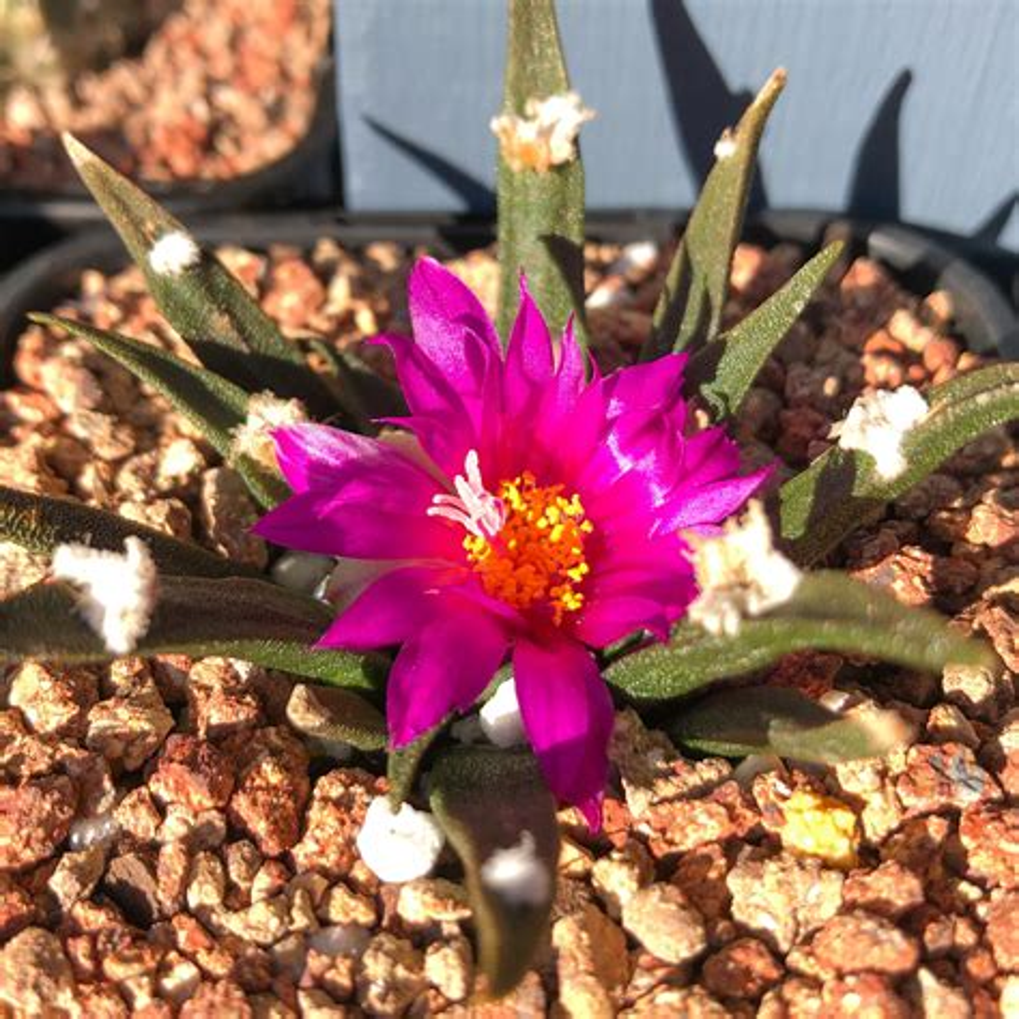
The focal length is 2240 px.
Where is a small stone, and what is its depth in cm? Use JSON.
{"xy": [271, 790], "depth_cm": 16.0}
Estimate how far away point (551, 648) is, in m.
0.15
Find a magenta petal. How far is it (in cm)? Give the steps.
Position in the image: (566, 719)
Opposite edges: (547, 635), (594, 828)
Apparent span = sqrt((594 - 547)^2 + (828 - 635)^2) = 199 px
Actual span: about 1.3 cm
Distance = focal length * actual span / apparent span = 2240 * 1.3 / 199 = 14.6 cm
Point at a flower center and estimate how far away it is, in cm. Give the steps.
Position in the image: (521, 538)
Opposite edges: (456, 478), (583, 598)
Apparent span = sqrt((583 - 456)^2 + (598 - 478)^2) = 175 px
Actual span: about 1.2 cm
Distance = focal length * actual span / apparent span = 2240 * 1.2 / 175 = 15.4 cm
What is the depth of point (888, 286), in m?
0.20
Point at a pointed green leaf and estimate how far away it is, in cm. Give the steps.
Position in the image: (798, 628)
Opposite edges: (609, 667), (979, 641)
Apparent span = sqrt((979 - 609)^2 + (667 - 641)^2) = 371 px
Actual span: about 2.3 cm
Distance = focal length * actual span / apparent span = 2240 * 2.3 / 371 = 13.9 cm
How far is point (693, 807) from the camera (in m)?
0.16
